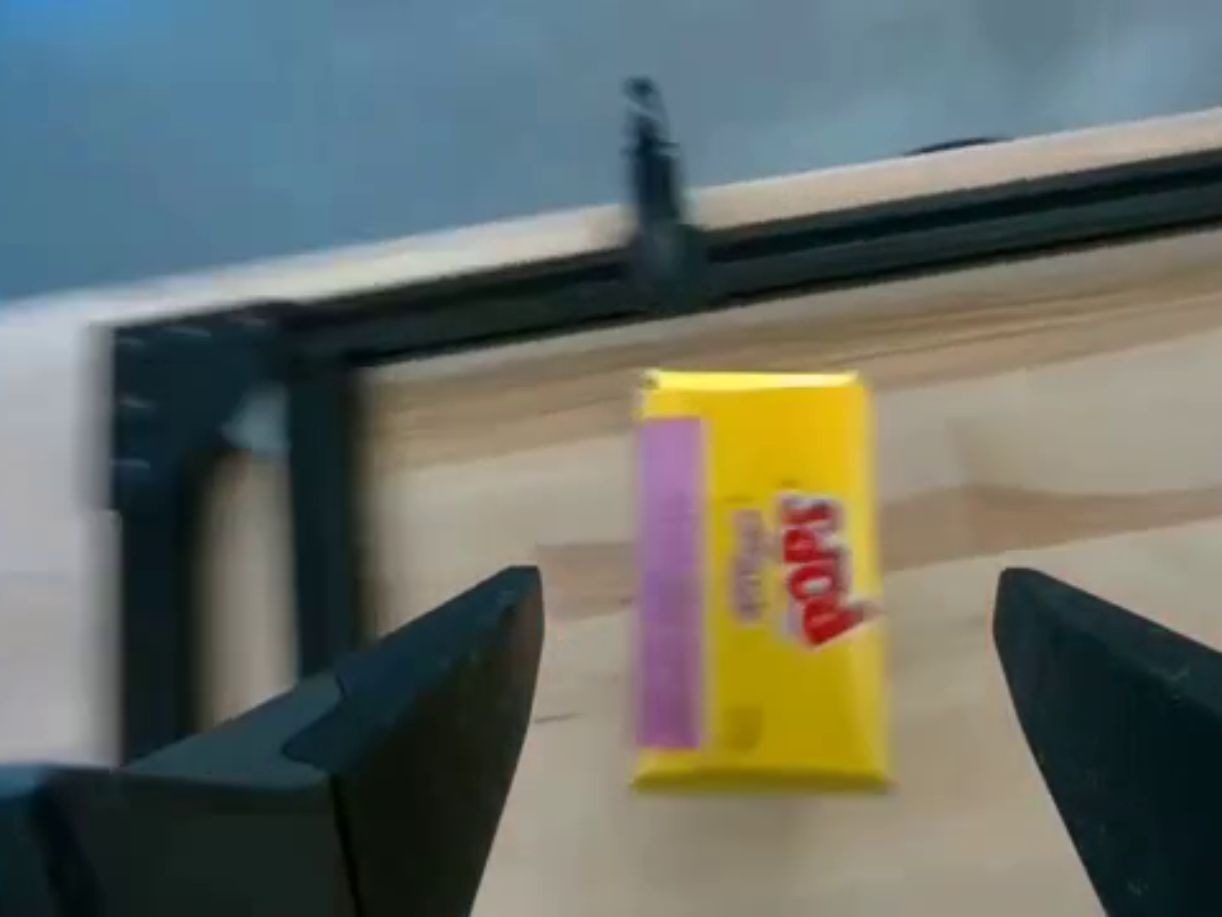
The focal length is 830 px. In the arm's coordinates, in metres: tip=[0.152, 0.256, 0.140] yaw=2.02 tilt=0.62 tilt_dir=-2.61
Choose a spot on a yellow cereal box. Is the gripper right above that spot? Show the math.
Yellow cereal box: pixel (759, 571)
Where the gripper would land: (778, 624)
Gap right in the image ≈ -0.002 m
Gap up in the image ≈ 0.009 m
Image right, in the arm's axes = (cos(yaw), sin(yaw)) = (cos(2.02), sin(2.02)) = (-0.434, 0.901)
Image up, in the arm's axes = (-sin(yaw), cos(yaw)) = (-0.901, -0.434)
Move = gap right × image right + gap up × image up = -0.002 × (-0.434, 0.901) + 0.009 × (-0.901, -0.434) = (-0.007, -0.006) m
Target = tip + move = (0.152, 0.256) + (-0.007, -0.006) = (0.145, 0.250) m
Distance to move = √((-0.007)² + (-0.006)²) = 0.009 m
Lined up (within 0.02 m)? 0.009 < 0.02, so yes
